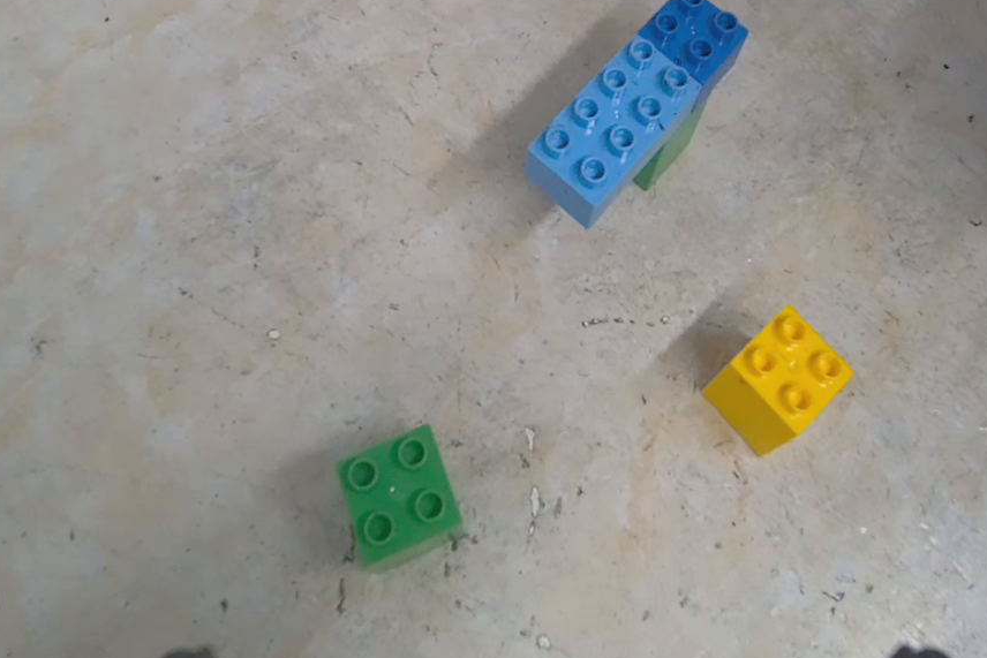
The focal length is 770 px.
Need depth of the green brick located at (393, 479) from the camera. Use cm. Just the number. 23.9
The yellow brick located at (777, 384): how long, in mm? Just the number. 44
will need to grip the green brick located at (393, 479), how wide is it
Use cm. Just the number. 3.1
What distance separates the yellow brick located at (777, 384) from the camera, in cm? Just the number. 26.2
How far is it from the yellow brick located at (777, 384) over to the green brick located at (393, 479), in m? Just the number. 0.130
